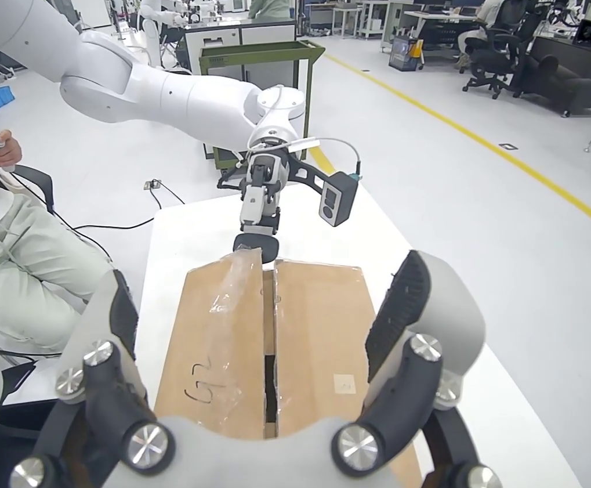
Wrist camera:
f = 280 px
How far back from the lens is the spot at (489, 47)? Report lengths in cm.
The spot at (489, 47) appears at a camera distance of 336.6 cm.
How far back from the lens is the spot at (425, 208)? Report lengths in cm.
The spot at (425, 208) appears at a camera distance of 176.6 cm.
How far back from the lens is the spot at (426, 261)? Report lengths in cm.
The spot at (426, 261) appears at a camera distance of 9.6 cm.
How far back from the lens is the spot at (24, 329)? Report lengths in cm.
The spot at (24, 329) appears at a camera distance of 62.0 cm.
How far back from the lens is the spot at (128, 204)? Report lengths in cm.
The spot at (128, 204) appears at a camera distance of 177.8 cm.
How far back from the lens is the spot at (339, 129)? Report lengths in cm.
The spot at (339, 129) appears at a camera distance of 258.7 cm.
